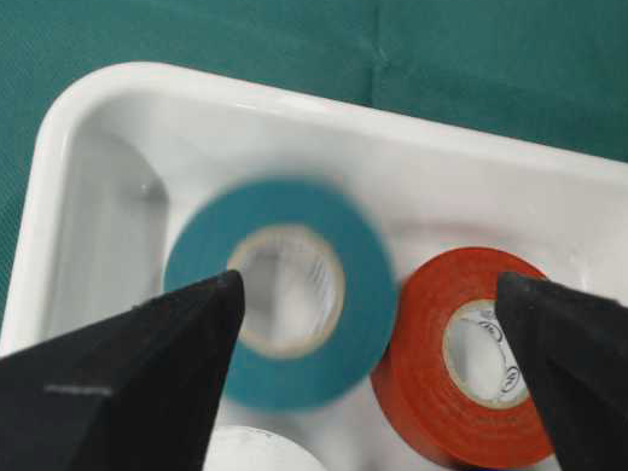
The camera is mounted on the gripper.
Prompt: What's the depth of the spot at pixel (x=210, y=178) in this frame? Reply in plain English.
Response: Estimated at 10.3 inches.

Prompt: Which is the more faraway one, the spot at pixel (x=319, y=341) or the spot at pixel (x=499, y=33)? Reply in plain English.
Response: The more distant is the spot at pixel (x=499, y=33).

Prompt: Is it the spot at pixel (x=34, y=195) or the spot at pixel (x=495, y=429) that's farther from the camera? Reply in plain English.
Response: The more distant is the spot at pixel (x=495, y=429).

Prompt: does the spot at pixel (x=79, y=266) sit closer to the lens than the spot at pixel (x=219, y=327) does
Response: no

